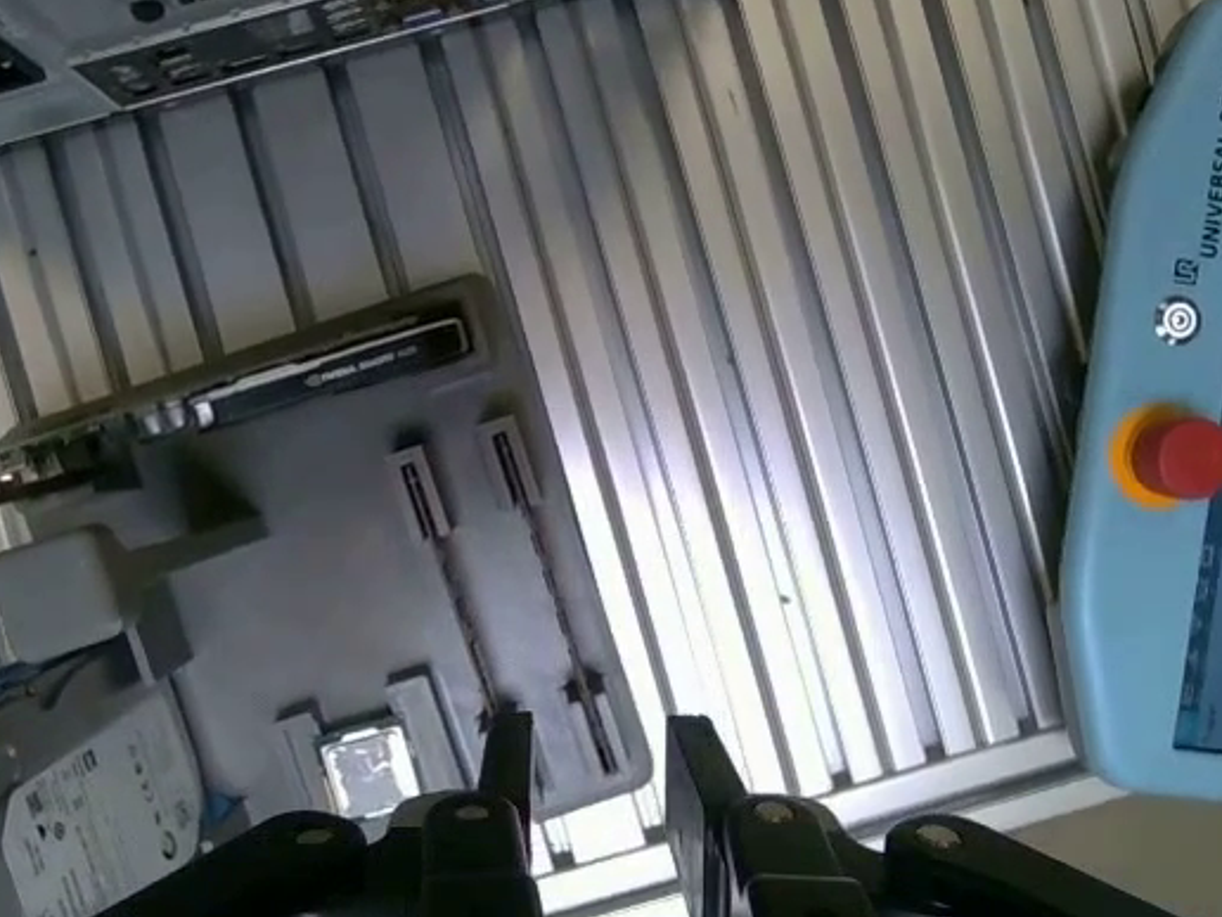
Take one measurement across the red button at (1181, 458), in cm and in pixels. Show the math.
True size ≈ 2.8 cm
Edges: (1181, 415), (1181, 498)
Apparent size = 498 - 415 = 83 px
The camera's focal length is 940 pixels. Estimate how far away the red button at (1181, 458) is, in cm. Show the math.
Distance from the camera = focal length × true size / apparent size = 940 × 2.8 / 83 = 31.7 cm
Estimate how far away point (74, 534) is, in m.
0.23
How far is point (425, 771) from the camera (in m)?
0.36
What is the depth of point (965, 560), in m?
0.38
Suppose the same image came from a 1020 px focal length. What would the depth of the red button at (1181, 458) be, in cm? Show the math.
Distance from the camera = focal length × true size / apparent size = 1020 × 2.8 / 83 = 34.4 cm
